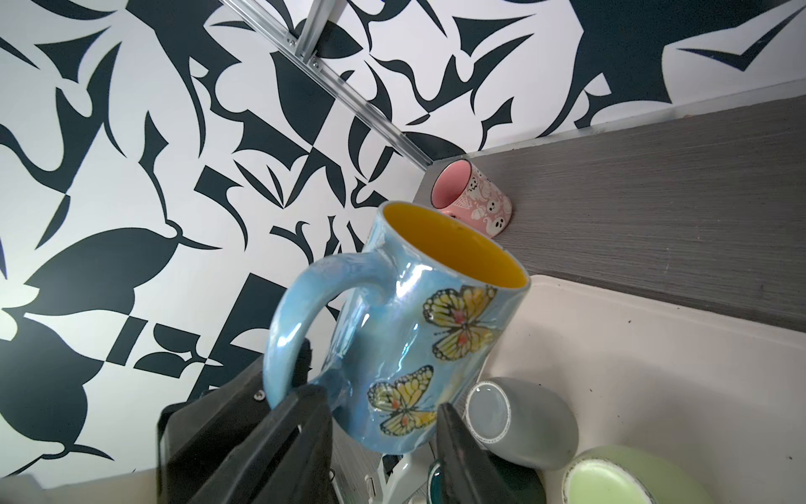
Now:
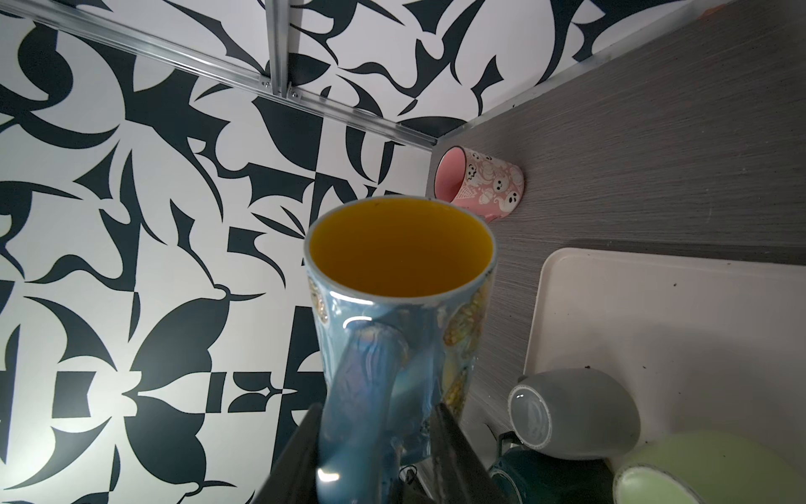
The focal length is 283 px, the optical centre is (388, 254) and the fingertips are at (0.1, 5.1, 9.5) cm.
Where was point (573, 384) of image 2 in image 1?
[530, 391]
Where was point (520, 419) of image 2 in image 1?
[479, 410]
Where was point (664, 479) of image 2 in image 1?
[616, 469]
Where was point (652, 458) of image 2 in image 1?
[604, 454]
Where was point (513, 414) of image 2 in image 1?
[471, 407]
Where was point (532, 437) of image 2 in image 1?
[488, 429]
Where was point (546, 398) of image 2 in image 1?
[508, 396]
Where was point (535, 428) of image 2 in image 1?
[494, 420]
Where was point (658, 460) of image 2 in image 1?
[609, 456]
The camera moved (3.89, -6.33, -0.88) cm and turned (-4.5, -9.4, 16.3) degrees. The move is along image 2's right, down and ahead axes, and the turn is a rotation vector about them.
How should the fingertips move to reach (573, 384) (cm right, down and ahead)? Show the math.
Same point in image 1: (530, 391)
Lens distortion: small
Without the rotation = (530, 391) rotated by (4.5, 9.4, -16.3) degrees = (622, 323)
Disparity in y = 323 - 384 = -61 px
Pixels from centre = 323 - 254 = 69 px
Depth = (focal length * move down - pixels from centre * move ahead) / disparity = (283 * (-6.33) - 69 * (-0.88)) / (-61) = (-1791.39 - (-60.72)) / (-61) = -1730.67 / (-61) = 28.4 cm
Right of the camera ~ 18.7 cm
Down from the camera ~ 12.2 cm
From the fingertips = (right, down, depth) - fingertips = (18.7, 12.2, 28.4) - (0.1, 5.1, 9.5) = (18.6, 7.1, 18.9) cm
Would closing now pinch that exact spot? no
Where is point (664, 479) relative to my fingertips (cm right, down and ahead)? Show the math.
Same point in image 1: (616, 469)
Lens distortion: small
Without the rotation = (616, 469) rotated by (4.5, 9.4, -16.3) degrees = (749, 384)
Disparity in y = 384 - 479 = -95 px
Pixels from centre = 384 - 254 = 130 px
Depth = (focal length * move down - pixels from centre * move ahead) / disparity = (283 * (-6.33) - 130 * (-0.88)) / (-95) = (-1791.39 - (-114.4)) / (-95) = -1676.99 / (-95) = 17.7 cm
Right of the camera ~ 17.4 cm
Down from the camera ~ 13.2 cm
From the fingertips = (right, down, depth) - fingertips = (17.4, 13.2, 17.7) - (0.1, 5.1, 9.5) = (17.3, 8.1, 8.2) cm
Would closing now pinch that exact spot? no
